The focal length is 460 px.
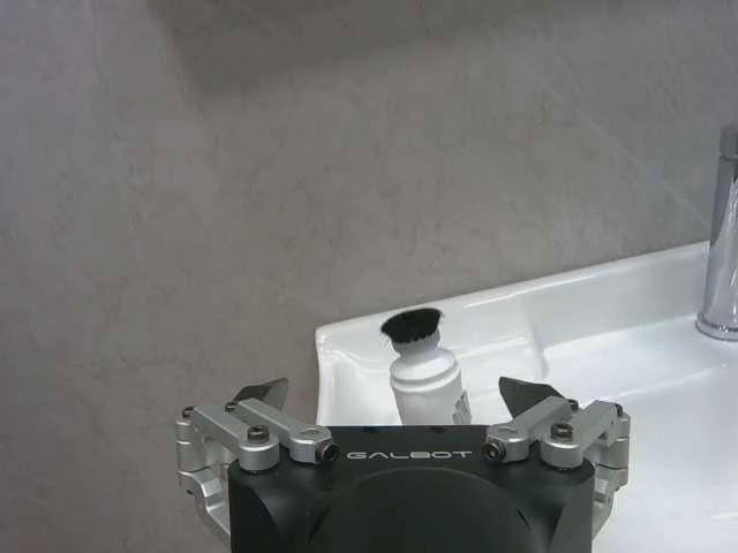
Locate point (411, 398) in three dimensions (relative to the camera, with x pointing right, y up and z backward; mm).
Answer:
(21, -62, -242)

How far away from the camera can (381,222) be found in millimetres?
452

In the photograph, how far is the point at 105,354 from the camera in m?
0.489

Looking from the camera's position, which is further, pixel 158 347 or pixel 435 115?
pixel 158 347

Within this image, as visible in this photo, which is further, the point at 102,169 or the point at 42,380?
the point at 42,380

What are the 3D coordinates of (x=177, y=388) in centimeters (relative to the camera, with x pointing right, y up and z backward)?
(-21.6, -11.8, -50.2)

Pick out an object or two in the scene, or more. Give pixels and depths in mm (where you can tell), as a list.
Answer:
- black cap (412, 325): 253 mm
- chrome tap (723, 242)

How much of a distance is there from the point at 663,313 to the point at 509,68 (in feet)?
0.933

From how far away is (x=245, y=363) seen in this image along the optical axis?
495mm

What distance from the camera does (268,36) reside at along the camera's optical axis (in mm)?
395

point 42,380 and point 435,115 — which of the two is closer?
point 435,115

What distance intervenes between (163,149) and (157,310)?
6.52 inches

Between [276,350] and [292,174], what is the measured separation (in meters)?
0.189

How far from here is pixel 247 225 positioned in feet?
1.472

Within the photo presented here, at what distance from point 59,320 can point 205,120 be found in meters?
0.267

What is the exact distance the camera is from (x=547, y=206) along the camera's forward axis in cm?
45.3

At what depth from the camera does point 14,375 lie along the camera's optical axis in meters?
0.495

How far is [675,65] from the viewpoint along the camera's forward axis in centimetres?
41.7
